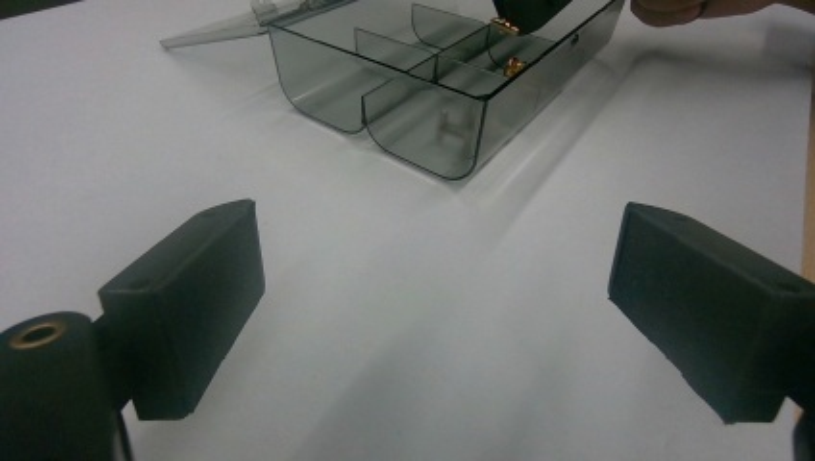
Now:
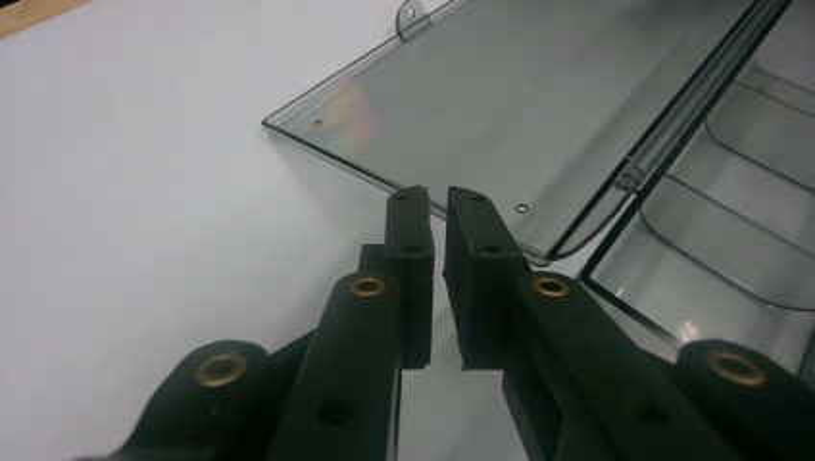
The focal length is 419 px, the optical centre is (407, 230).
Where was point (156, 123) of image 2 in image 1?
[95, 48]
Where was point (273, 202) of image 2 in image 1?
[160, 72]
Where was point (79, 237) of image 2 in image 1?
[38, 84]
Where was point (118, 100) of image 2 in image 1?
[72, 40]
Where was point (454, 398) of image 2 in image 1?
[239, 125]
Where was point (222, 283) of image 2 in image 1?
[121, 97]
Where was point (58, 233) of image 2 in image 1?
[24, 83]
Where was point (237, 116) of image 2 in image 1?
[146, 45]
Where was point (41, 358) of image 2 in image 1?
[7, 120]
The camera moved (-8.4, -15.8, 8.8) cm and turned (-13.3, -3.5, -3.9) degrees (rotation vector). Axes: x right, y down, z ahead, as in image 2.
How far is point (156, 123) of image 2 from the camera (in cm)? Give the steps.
Match in image 1: (95, 48)
Lens distortion: small
With the camera's turn undone = (95, 48) rotated by (13.3, 3.5, 3.9) degrees = (109, -95)
Disparity in y = -95 − 123 = -218 px
Pixels from centre = -95 − 230 = -325 px
Depth = (focal length × move down − pixels from centre × move ahead) / disparity = (419 × (-15.8) − (-325) × 8.8) / (-218) = (-6620.2 − (-2860)) / (-218) = -3760.2 / (-218) = 17.2 cm
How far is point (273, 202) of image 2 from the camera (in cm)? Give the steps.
Match in image 1: (160, 72)
Lens distortion: small
With the camera's turn undone = (160, 72) rotated by (13.3, 3.5, 3.9) degrees = (180, -62)
Disparity in y = -62 − 202 = -264 px
Pixels from centre = -62 − 230 = -292 px
Depth = (focal length × move down − pixels from centre × move ahead) / disparity = (419 × (-15.8) − (-292) × 8.8) / (-264) = (-6620.2 − (-2569.6)) / (-264) = -4050.6 / (-264) = 15.3 cm
